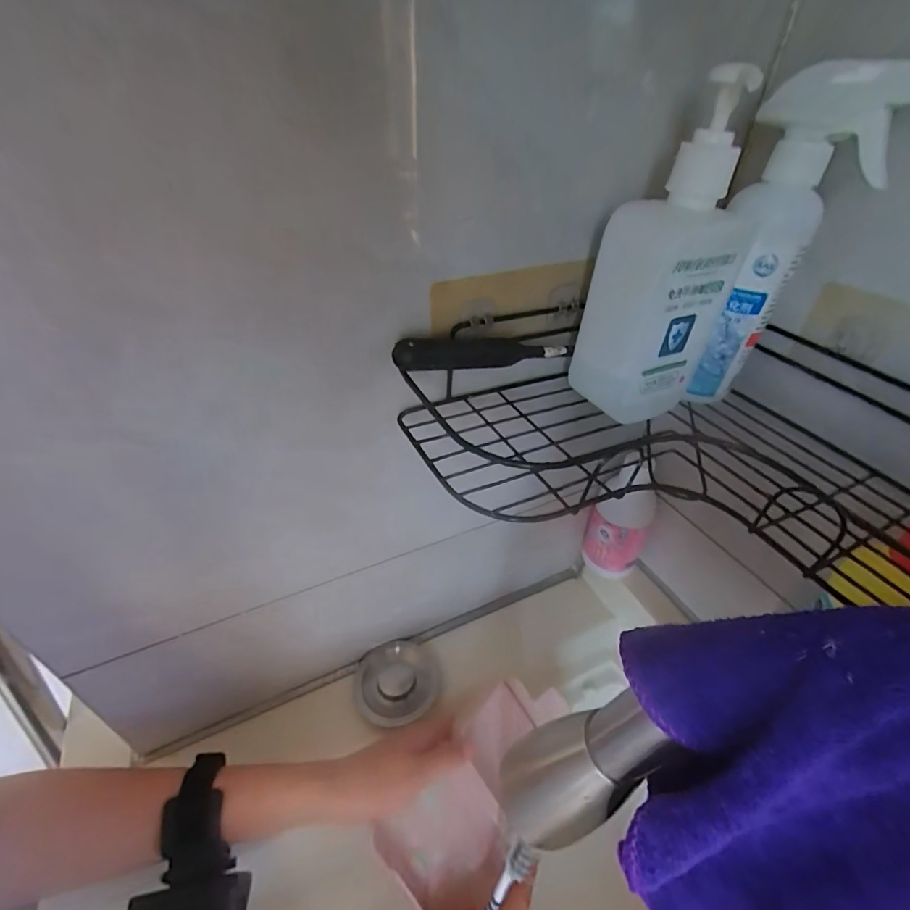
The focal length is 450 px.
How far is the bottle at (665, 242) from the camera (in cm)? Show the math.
Edge pixels: (757, 66), (601, 411)
Physical size ≈ 24.7 cm
Size in pixels = √((757 − 601)² + (411 − 66)²) = 379 px
Depth = focal length × physical size ÷ size in pixels = 450 × 24.7 ÷ 379 = 29.3 cm
